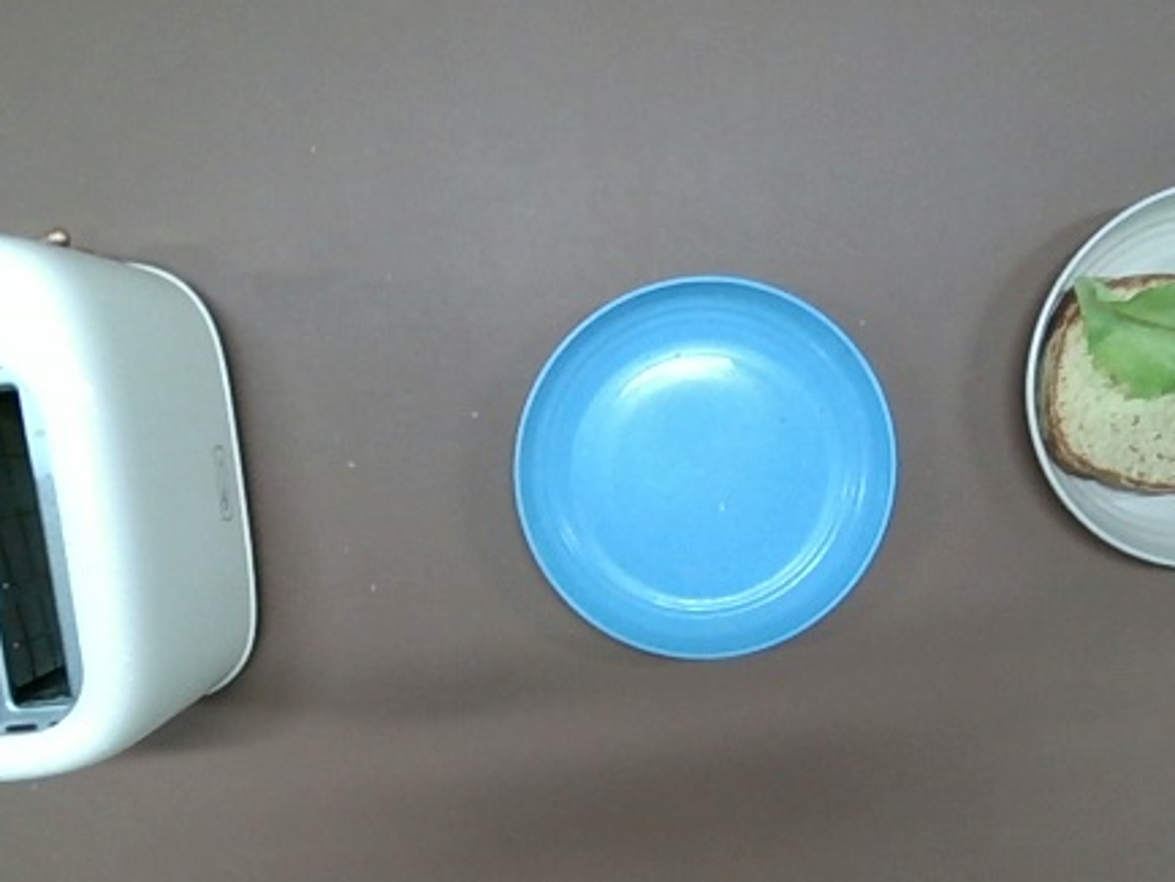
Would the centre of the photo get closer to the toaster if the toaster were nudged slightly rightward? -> Yes.
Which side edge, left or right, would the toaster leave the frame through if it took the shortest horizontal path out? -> Left.
